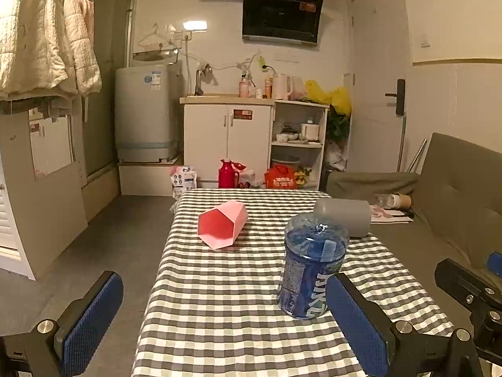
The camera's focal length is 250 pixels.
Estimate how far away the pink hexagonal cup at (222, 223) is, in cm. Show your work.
True span ~ 6.8 cm
Edges: (215, 207), (232, 244)
Span in pixels = sqrt((232 - 215)**2 + (244 - 207)**2) = 41 px
Distance from the camera = focal length * true span / span in pixels = 250 * 6.8 / 41 = 41.5 cm
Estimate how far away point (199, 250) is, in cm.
39.5
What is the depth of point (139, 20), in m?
1.912
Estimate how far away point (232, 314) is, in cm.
27.0
